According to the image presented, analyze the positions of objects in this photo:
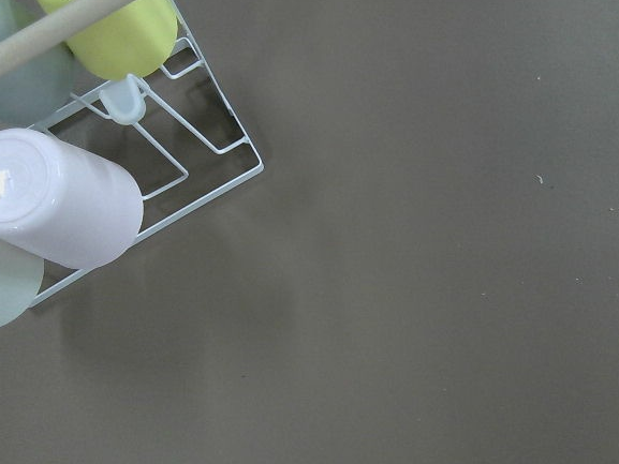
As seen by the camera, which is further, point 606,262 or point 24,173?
point 606,262

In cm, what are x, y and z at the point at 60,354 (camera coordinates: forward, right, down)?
(39.2, -19.7, 9.7)

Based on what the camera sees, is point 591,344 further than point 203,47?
No

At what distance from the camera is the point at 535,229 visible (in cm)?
39.6

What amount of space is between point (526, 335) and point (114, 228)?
0.307 m

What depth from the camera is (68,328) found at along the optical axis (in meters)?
0.395

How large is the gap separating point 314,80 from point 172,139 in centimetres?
12.9

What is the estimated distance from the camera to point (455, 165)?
406 mm

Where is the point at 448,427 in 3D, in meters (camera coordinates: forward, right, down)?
(0.374, 0.106, 0.148)

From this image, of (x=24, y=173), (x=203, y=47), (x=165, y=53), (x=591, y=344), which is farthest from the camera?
(x=203, y=47)

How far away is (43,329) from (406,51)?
1.225 ft

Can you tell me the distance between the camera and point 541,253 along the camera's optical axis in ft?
1.289

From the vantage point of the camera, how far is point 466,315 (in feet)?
1.270

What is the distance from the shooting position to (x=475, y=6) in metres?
0.428

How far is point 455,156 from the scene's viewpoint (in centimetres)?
40.8

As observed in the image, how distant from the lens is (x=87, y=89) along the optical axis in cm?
42.7

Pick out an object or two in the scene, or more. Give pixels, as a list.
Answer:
- cup rack (171, 167)

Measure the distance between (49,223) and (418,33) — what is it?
1.072 ft
